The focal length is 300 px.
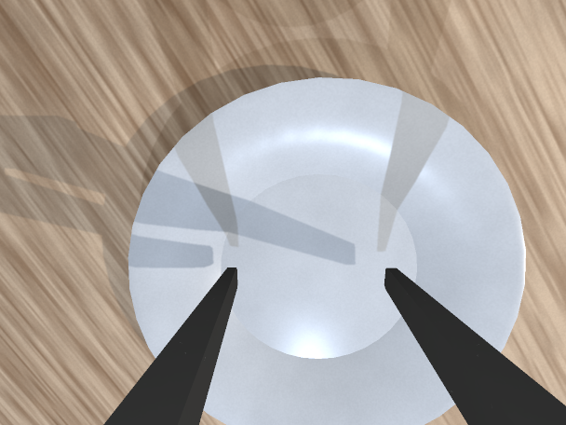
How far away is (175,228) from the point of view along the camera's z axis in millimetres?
112

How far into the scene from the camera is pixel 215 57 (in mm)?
112

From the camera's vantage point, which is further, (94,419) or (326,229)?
(94,419)

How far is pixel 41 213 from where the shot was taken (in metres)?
0.127

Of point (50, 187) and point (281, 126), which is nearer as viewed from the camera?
point (281, 126)

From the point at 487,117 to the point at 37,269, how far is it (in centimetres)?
19.7

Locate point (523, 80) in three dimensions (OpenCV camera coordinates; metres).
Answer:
(0.088, -0.048, 0.111)

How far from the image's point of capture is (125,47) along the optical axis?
0.370ft

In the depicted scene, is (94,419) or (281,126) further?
(94,419)

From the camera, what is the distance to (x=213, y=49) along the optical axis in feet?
0.367

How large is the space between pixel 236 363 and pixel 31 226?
0.350 feet

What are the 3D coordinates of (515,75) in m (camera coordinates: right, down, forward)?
(0.085, -0.050, 0.111)

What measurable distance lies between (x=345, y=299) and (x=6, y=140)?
155 mm

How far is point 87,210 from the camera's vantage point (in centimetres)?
12.6

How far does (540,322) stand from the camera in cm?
12.9

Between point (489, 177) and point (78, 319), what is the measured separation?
177 mm

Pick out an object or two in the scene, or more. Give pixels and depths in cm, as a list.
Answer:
- plate (325, 253): 12.2 cm

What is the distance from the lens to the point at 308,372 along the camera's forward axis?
130 millimetres
